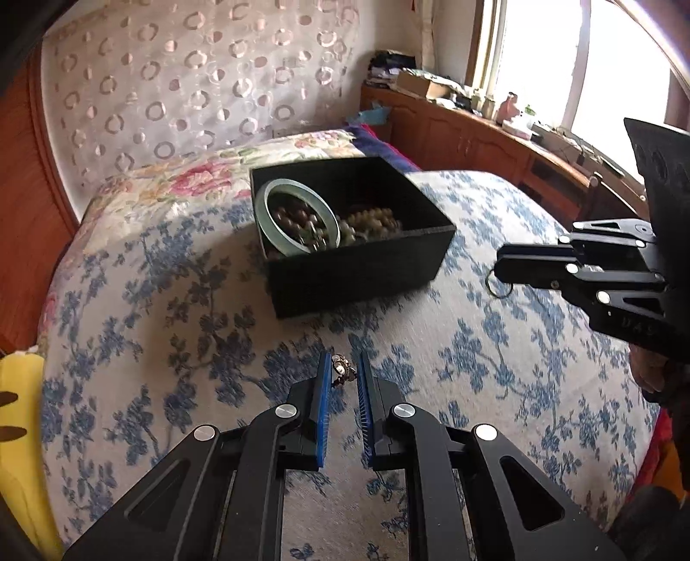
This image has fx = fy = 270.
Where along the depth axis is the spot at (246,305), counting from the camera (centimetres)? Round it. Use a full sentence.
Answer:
The spot at (246,305) sits 18 cm from the camera.
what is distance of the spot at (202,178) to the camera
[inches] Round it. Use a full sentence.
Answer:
The range from the camera to the spot at (202,178) is 35 in.
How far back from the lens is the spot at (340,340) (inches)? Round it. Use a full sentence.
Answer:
The spot at (340,340) sits 7 in from the camera.
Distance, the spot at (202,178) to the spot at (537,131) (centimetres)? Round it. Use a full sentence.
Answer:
The distance from the spot at (202,178) to the spot at (537,131) is 177 cm.
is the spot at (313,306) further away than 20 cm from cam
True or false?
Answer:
false
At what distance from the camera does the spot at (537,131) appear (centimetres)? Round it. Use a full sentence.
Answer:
Along the camera's viewing axis, the spot at (537,131) is 103 cm out.
